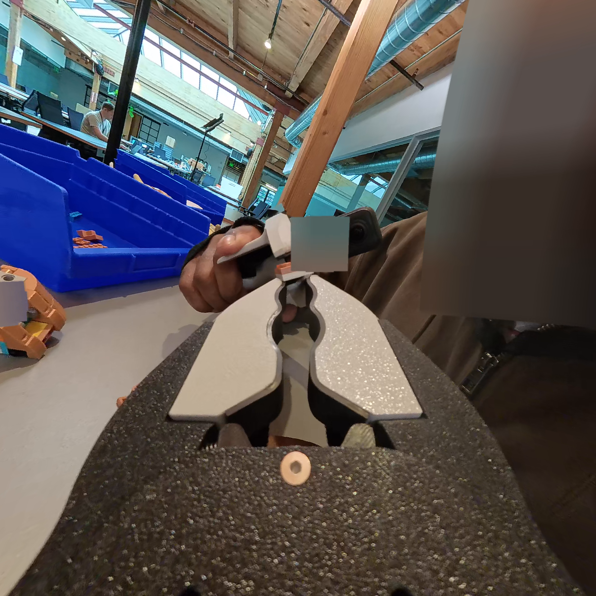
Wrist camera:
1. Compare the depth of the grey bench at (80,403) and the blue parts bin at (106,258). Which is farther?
The blue parts bin is more distant.
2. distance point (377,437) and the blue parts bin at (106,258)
roughly 29.6 centimeters
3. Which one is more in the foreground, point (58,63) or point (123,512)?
Point (123,512) is in front.
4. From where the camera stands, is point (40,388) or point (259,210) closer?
That's point (40,388).
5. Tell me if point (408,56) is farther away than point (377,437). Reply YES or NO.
YES.
